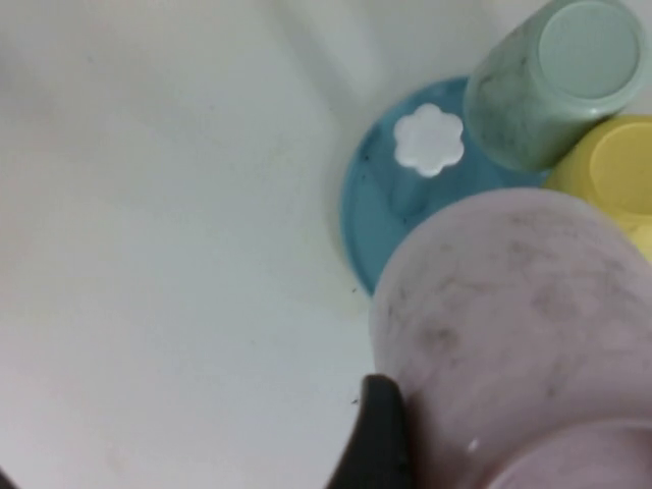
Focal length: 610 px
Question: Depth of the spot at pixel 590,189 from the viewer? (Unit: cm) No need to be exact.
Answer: Roughly 28 centimetres

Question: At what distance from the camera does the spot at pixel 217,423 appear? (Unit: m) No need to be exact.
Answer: Roughly 0.41 metres

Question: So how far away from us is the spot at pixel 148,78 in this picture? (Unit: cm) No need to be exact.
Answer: Roughly 44 centimetres

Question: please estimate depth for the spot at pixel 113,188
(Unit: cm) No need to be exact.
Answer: Roughly 44 centimetres

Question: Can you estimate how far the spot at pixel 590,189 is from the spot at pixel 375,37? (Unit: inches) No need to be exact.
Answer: Roughly 9 inches

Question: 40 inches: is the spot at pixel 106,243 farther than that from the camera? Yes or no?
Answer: No

